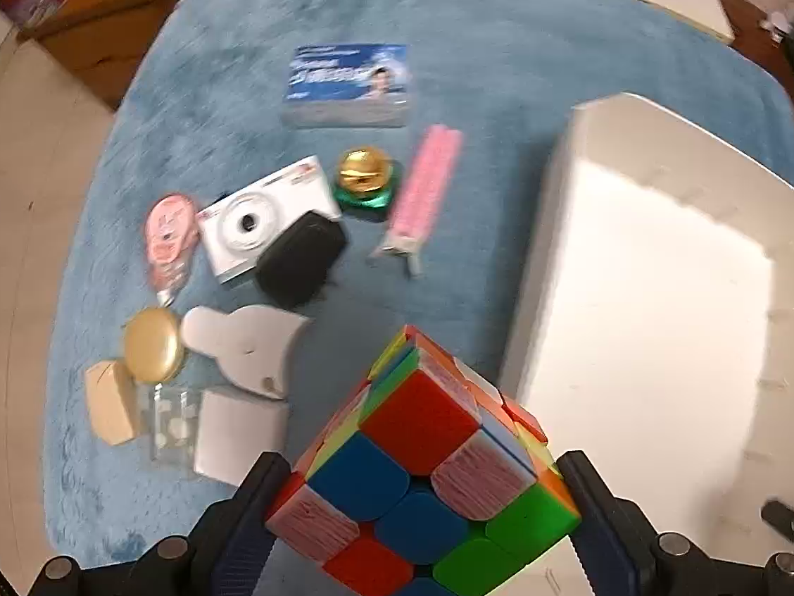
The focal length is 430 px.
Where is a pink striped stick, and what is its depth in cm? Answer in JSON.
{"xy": [429, 184], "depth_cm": 26.1}
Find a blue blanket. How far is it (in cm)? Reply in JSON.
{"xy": [488, 51], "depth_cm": 28.5}
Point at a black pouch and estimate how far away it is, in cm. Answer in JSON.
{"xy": [302, 258], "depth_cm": 24.2}
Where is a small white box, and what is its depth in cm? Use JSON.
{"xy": [238, 438], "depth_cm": 24.6}
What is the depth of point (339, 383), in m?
0.275
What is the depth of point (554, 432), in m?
0.274
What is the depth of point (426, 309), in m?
0.278
